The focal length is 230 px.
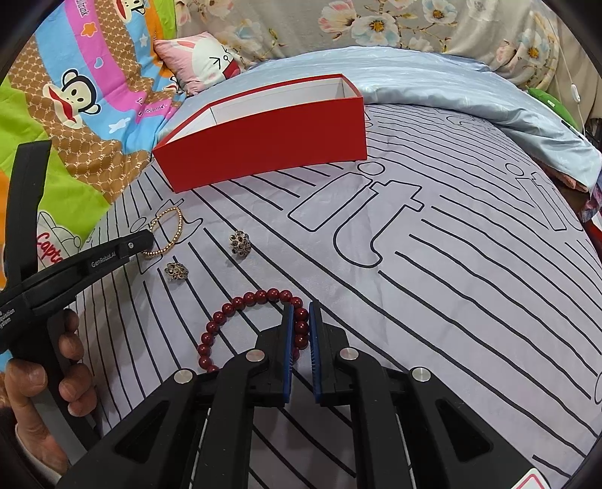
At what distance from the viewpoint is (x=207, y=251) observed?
17.7cm

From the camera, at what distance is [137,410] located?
42 millimetres

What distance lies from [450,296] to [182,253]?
0.665 feet

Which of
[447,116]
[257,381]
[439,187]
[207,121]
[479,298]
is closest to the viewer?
[257,381]

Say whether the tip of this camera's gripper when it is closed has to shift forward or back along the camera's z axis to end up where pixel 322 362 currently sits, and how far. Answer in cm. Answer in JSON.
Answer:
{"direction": "back", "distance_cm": 5.7}

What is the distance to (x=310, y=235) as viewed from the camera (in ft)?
0.54

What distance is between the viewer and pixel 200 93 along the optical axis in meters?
0.67

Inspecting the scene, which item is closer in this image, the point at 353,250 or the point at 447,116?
the point at 353,250

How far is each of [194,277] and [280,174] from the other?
12.8cm

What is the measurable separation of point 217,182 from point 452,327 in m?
0.25

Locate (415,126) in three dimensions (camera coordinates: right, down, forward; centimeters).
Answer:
(14.9, -16.7, 25.0)

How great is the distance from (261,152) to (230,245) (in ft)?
0.33

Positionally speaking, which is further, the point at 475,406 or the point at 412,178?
the point at 412,178

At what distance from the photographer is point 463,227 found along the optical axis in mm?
140

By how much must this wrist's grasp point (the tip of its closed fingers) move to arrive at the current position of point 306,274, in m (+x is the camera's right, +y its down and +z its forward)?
(0.001, -0.023, 0.017)

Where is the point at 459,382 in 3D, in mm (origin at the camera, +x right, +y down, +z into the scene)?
(79, 65, 84)

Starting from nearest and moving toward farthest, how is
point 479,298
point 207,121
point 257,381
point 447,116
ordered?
point 257,381 → point 479,298 → point 447,116 → point 207,121

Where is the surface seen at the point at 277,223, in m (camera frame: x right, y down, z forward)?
(-0.019, -0.023, 0.180)

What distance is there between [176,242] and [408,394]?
0.21 meters

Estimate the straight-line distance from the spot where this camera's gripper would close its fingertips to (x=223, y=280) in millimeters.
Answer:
65

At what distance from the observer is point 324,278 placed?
0.14 meters

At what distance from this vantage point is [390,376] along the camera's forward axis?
6.6cm

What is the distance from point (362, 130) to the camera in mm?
190

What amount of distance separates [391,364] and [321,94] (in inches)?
14.55

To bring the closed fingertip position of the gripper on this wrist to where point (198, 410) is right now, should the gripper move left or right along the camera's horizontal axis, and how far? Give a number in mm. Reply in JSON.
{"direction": "left", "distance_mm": 34}

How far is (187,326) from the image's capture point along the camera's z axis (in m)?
0.14
